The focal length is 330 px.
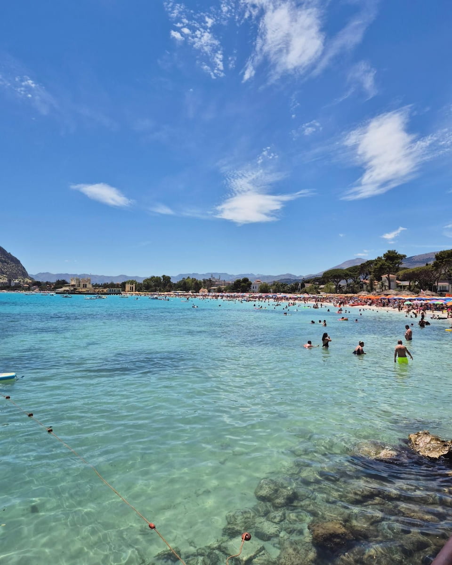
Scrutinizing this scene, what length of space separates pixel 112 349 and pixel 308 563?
683 inches

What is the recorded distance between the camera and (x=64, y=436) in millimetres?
7523

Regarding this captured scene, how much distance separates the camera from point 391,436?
304 inches

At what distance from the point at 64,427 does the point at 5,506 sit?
9.60ft

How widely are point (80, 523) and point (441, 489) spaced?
5749 mm

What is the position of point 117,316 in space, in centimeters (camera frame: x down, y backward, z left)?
(506, -4972, 1638)

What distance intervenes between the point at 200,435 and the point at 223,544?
3.28m

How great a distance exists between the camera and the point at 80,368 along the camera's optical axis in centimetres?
1430

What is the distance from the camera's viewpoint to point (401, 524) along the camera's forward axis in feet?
15.4

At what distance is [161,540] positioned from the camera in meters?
4.54

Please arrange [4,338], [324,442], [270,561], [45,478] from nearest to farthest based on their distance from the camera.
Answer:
[270,561], [45,478], [324,442], [4,338]

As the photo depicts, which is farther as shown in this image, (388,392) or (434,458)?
(388,392)

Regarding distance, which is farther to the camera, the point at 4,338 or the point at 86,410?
the point at 4,338

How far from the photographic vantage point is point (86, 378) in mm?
12719

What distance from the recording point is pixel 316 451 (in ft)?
23.0

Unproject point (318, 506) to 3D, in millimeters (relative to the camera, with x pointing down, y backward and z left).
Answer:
(3498, -5168, -1438)

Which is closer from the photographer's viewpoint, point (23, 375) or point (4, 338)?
point (23, 375)

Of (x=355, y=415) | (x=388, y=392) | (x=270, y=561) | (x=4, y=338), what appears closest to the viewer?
(x=270, y=561)

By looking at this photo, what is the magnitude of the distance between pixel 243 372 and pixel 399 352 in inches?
314

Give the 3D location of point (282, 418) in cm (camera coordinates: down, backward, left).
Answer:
(362, -881, -151)

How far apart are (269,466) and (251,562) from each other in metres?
2.32

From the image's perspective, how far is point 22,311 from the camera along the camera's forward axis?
55594mm

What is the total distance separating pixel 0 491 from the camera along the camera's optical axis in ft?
17.9
